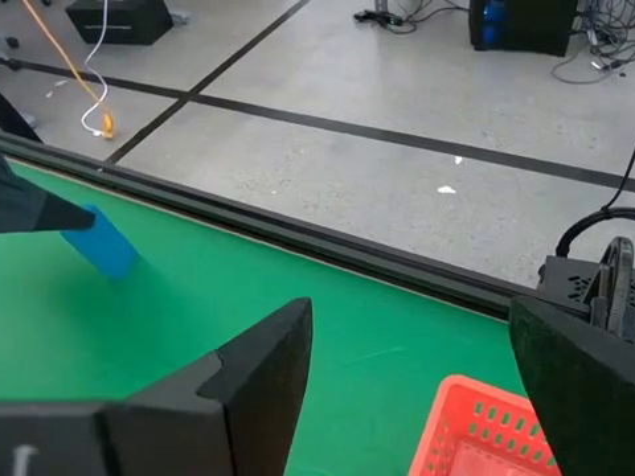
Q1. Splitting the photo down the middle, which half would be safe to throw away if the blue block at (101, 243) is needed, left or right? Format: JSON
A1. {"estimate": "right"}

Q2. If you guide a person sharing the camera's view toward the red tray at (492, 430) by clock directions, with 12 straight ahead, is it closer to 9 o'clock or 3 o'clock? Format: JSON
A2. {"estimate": "3 o'clock"}

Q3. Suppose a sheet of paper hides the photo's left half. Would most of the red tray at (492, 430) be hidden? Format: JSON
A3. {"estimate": "no"}

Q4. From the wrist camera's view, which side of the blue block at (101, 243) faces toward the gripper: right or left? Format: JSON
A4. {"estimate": "right"}

